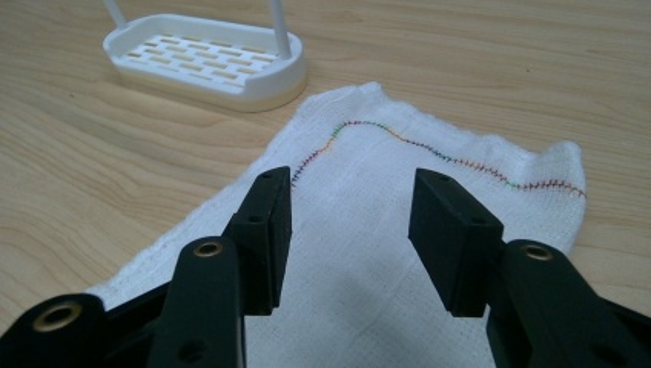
[request] Based on this photo, what's the distance between the cloth at (356, 193) and the tray at (208, 62) in millimetres? Just the number.
[reply] 160
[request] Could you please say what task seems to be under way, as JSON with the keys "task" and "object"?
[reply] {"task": "possibly picking up or handling a cloth", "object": "white cloth with multicoloured stitching"}
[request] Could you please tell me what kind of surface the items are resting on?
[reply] They are resting on a light surface with a wood-grain pattern.
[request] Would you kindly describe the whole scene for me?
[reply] A white cloth with a line of multicoloured stitching lies on a light wood-grain surface. Two black gripper jaws reach in over it from the bottom of the view. Behind the cloth, at the upper left, is a white slotted tray-like holder with upright posts.
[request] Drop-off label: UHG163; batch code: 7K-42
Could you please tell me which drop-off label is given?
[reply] UHG163
[request] Which one's nearer, the cloth at (356, 193) or the tray at (208, 62)?
[reply] cloth
